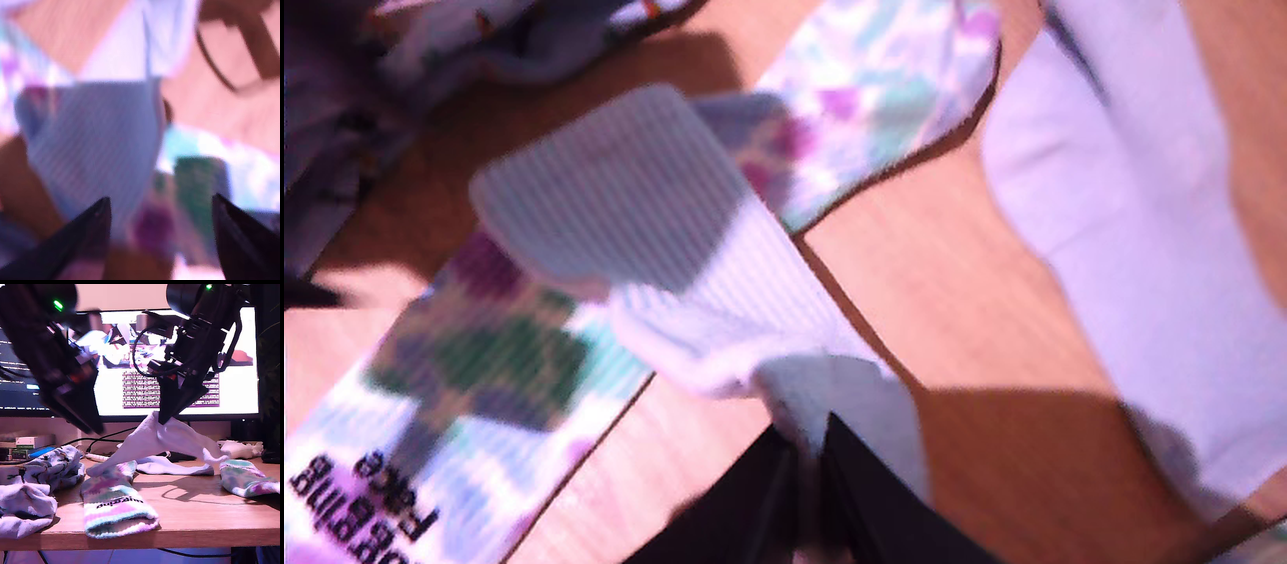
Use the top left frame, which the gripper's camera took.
From the lens, the white sock near [100, 145] is about 19.7 cm away.
The actual distance between the spot at [36, 44] and the white sock near [100, 145] is close to 9.7 cm.
The spot at [193, 209] has a depth from the camera of 21.5 cm.
